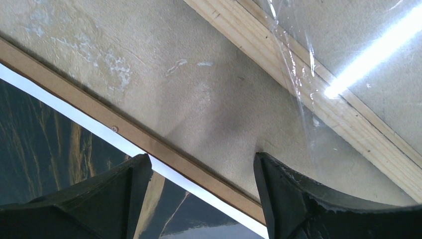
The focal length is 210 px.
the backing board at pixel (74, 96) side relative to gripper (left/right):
left
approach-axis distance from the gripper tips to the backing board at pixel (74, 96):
3 cm
